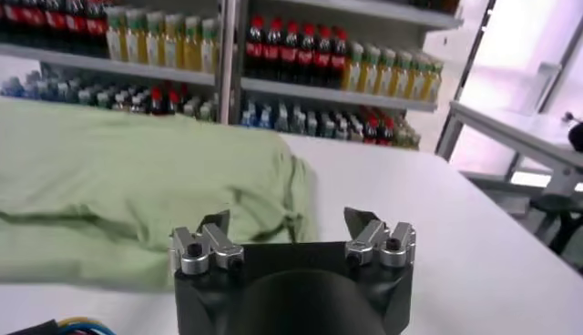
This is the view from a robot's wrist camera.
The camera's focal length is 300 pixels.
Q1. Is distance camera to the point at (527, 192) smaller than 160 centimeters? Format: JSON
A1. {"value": false}

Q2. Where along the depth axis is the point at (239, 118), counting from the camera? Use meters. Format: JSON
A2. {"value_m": 1.32}

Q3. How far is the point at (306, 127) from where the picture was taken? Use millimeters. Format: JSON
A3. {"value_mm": 1374}

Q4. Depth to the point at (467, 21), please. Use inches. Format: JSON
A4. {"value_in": 49}

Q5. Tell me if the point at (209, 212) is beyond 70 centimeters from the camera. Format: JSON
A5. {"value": false}

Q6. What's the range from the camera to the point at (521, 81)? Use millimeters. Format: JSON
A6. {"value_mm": 1969}

